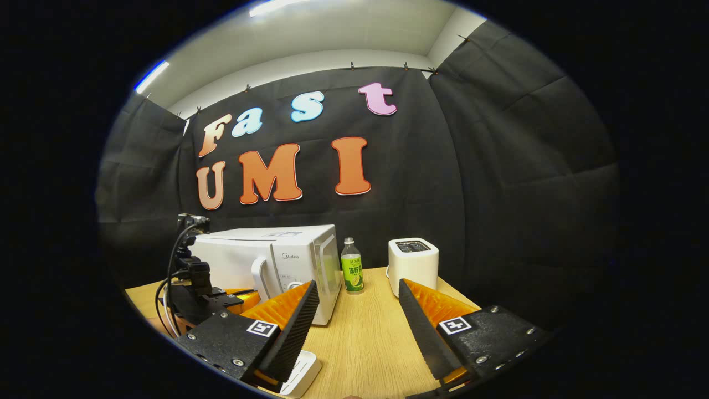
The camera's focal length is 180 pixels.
In this photo, does the spot at (x=408, y=246) lie less than 80 centimetres from the point the shot was taken from? True or false? True
Estimate how far the spot at (x=415, y=210) lies from the spot at (x=378, y=169) in the physical scene. Round it. Approx. 26 centimetres
Camera distance of the spot at (x=441, y=131)? Round it. Approx. 76 centimetres
Which one is less deep in the scene, the spot at (x=415, y=210) or the spot at (x=413, y=245)? The spot at (x=413, y=245)
